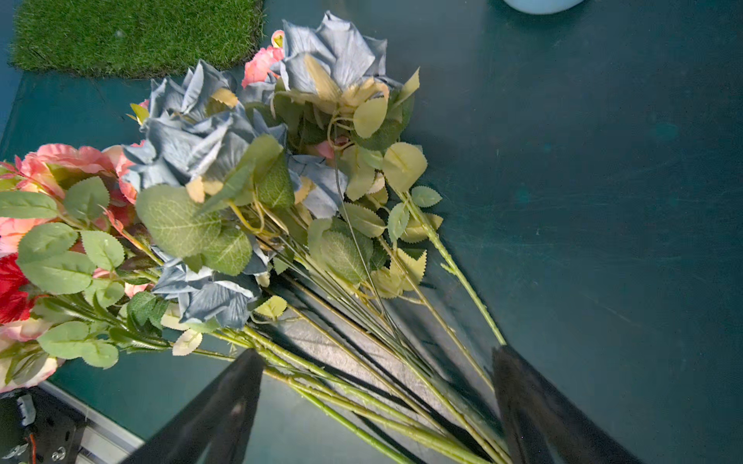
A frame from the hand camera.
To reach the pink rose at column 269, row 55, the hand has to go left.
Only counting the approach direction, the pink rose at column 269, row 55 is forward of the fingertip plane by 8.7 inches.
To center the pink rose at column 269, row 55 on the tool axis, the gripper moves 3.9 inches left and 4.2 inches up.
